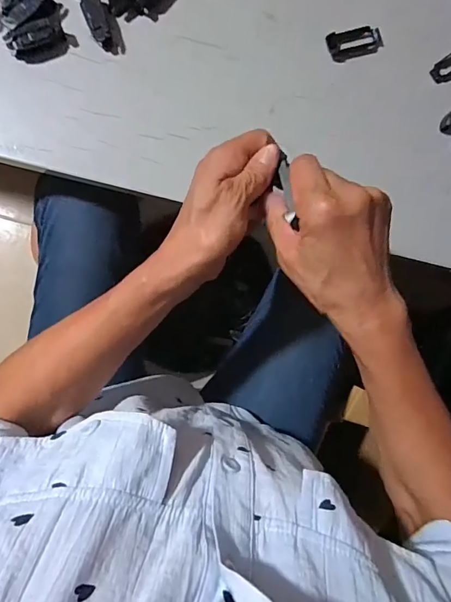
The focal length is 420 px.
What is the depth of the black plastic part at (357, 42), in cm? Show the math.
Edges: (327, 50), (381, 34)
Real span ≈ 5.2 cm
Span in the image = √((381 − 327)² + (50 − 34)²) = 56 px
Distance = focal length × real span ÷ span in the image = 420 × 5.2 ÷ 56 = 39.0 cm
